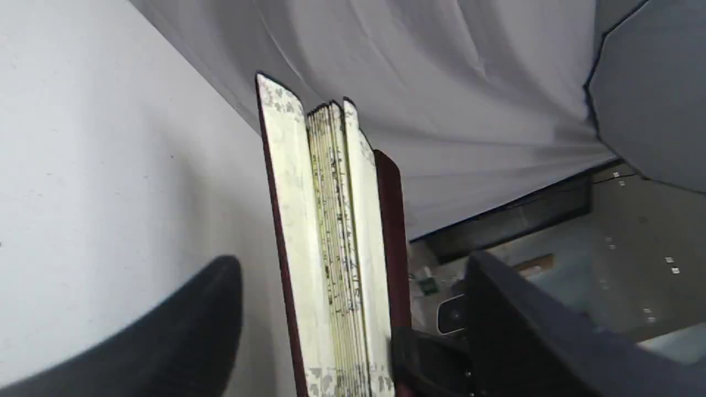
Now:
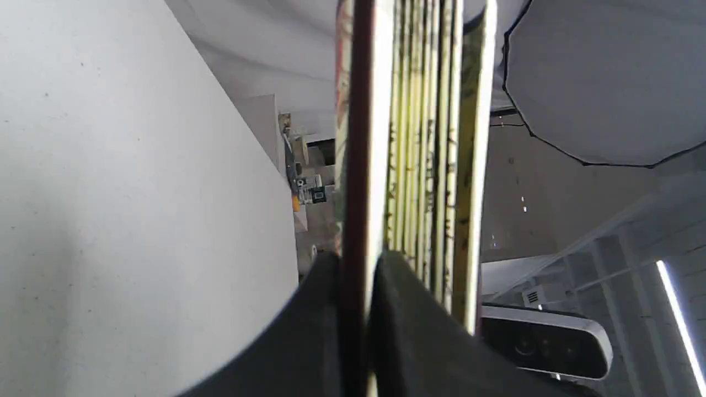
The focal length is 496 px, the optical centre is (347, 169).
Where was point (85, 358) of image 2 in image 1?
hidden
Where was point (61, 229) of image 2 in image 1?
[163, 269]
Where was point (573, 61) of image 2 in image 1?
[665, 96]
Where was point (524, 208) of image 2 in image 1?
[674, 270]
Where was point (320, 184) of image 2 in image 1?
[428, 275]
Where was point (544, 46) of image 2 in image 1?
[628, 89]
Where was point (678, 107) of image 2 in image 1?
out of view
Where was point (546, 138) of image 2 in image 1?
[662, 180]
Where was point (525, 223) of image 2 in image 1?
[680, 287]
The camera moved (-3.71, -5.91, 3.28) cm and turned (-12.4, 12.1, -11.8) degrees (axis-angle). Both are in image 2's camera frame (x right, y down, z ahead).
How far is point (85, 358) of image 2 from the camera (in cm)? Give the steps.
Same point in image 1: hidden, so can't triangulate
Estimated depth ≈ 23.8 cm
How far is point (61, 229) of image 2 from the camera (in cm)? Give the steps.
Same point in image 1: (163, 269)
Lens distortion: small
Without the rotation = (163, 269) rotated by (12.4, -12.1, 11.8) degrees = (28, 111)
Disparity in y = 111 − 229 = -118 px
Pixels from centre = 111 − 169 = -58 px
Depth = (focal length × move down − pixels from centre × move ahead) ÷ disparity = (496 × (-5.91) − (-58) × 3.28) ÷ (-118) = (-2931.36 − (-190.24)) ÷ (-118) = -2741.12 ÷ (-118) = 23.2 cm
